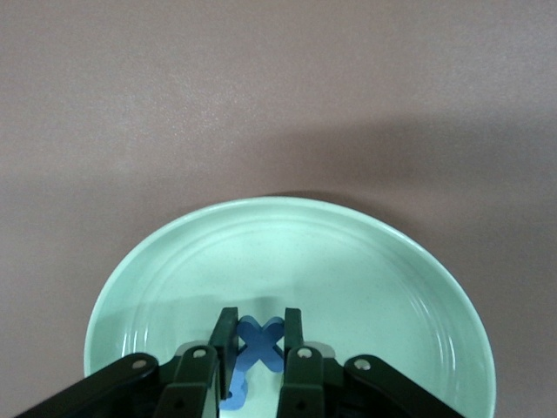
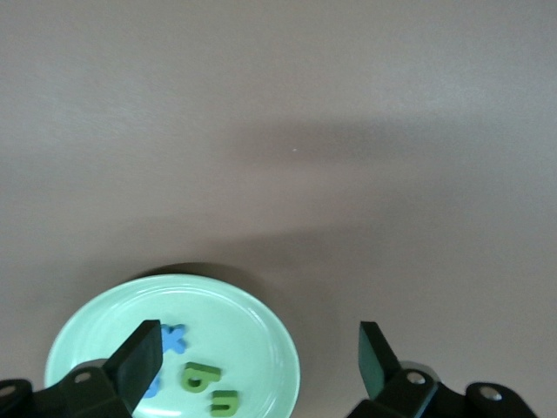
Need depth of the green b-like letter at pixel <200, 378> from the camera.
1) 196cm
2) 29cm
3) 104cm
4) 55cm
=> 2) 29cm
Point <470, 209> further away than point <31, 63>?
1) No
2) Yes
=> 2) Yes
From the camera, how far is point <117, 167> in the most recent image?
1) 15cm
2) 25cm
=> 2) 25cm
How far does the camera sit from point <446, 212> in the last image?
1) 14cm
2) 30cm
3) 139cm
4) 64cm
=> 2) 30cm
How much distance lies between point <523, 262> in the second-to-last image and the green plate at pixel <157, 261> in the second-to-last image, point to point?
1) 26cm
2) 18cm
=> 2) 18cm
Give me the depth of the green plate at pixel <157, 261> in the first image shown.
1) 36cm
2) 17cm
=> 2) 17cm
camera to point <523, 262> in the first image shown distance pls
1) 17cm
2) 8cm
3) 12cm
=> 1) 17cm
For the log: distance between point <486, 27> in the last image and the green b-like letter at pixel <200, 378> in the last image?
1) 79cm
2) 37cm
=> 2) 37cm
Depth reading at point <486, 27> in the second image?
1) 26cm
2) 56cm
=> 1) 26cm
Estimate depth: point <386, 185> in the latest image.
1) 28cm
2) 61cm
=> 1) 28cm
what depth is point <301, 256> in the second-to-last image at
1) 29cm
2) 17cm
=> 2) 17cm
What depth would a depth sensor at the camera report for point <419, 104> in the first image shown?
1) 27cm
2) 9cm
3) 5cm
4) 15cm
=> 4) 15cm
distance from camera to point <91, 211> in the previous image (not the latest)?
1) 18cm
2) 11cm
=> 1) 18cm
